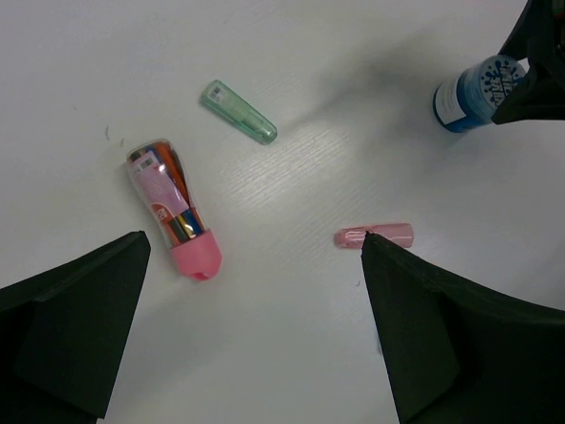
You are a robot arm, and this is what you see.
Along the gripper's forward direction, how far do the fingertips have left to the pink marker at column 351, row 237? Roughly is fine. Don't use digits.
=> one hundred thirty-six millimetres
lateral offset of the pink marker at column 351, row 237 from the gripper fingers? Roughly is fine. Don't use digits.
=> ninety-five millimetres right
